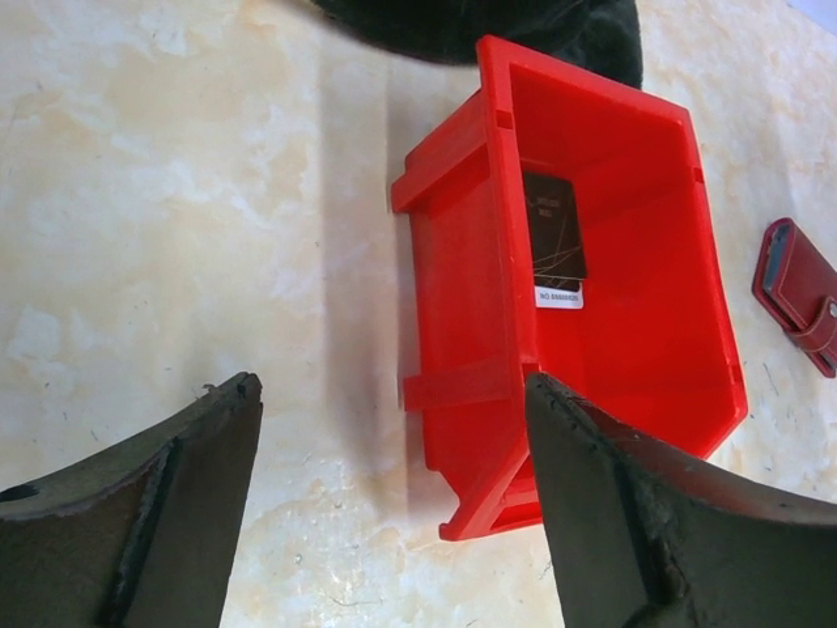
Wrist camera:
Moving the red box near (637,349) toward the dark red folding card holder near (799,288): is that a move to the left or to the right in this view?
Right

Destination is the red box near (637,349). Moving the dark red folding card holder near (799,288) there: closer to the camera or farther from the camera?
Closer

